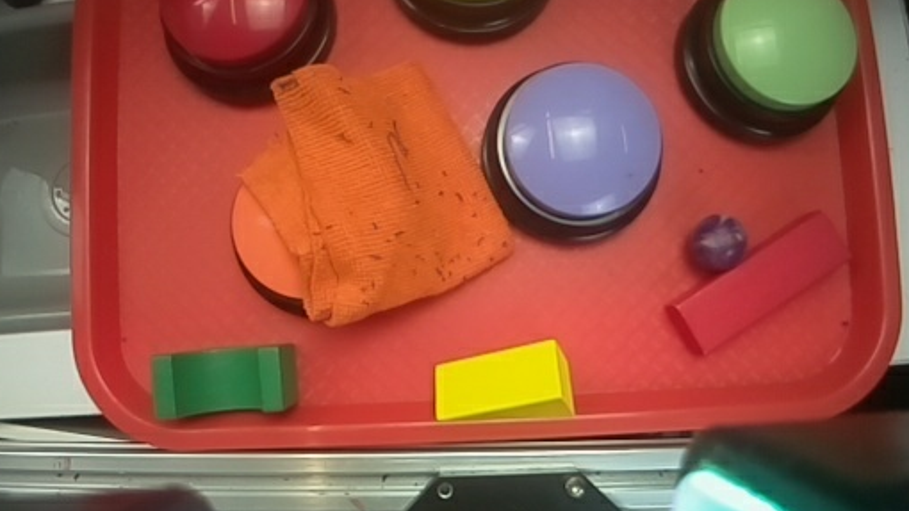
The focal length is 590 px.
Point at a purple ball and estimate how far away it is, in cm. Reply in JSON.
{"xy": [717, 244], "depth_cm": 26.7}
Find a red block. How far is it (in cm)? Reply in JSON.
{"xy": [756, 283], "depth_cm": 27.7}
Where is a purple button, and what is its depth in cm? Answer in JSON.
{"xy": [580, 143], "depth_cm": 25.5}
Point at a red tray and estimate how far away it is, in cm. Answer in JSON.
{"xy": [113, 234], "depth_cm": 29.3}
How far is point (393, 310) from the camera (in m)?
0.29
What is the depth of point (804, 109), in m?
0.27
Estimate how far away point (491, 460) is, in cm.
28.2
